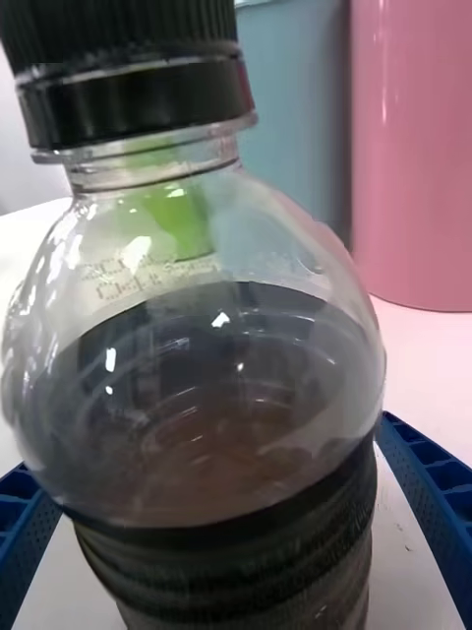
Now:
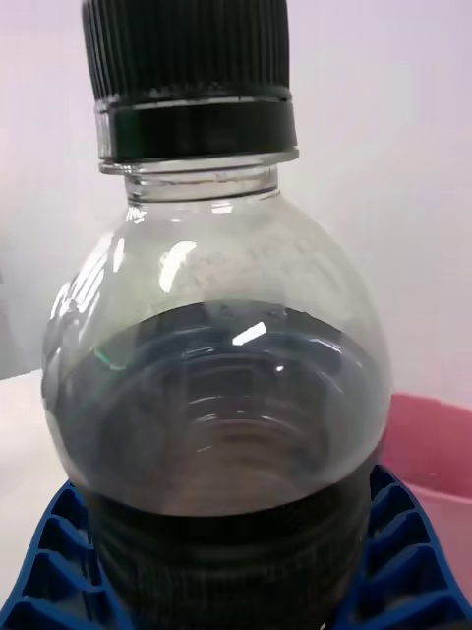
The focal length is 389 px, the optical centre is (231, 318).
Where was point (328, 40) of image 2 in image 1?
out of view
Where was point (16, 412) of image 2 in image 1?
[18, 229]
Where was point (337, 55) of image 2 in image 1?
out of view
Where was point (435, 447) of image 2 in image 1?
out of view
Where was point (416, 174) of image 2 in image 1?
out of view
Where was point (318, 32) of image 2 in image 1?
out of view
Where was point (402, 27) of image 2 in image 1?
out of view
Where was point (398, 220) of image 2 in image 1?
out of view
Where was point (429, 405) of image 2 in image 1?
out of view
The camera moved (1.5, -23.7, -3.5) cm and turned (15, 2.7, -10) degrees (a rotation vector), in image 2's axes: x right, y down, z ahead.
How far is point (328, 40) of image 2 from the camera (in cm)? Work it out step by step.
Same point in image 1: out of view, so can't triangulate
Depth ≈ 44.9 cm
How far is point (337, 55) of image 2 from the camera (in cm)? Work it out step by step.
Same point in image 1: out of view, so can't triangulate
Depth ≈ 44.7 cm
